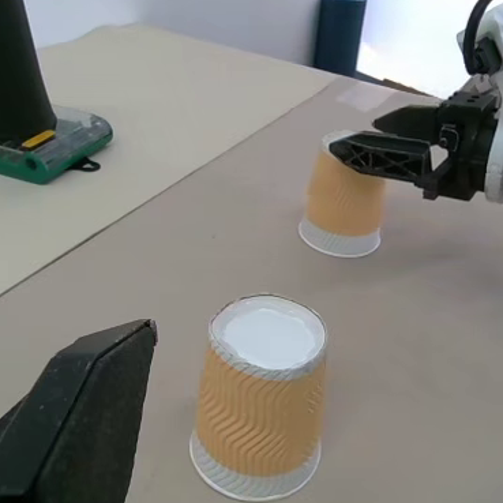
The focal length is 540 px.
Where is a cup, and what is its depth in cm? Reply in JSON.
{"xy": [255, 440], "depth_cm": 23.9}
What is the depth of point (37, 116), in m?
0.494
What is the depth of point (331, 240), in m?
0.433
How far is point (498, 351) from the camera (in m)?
0.366
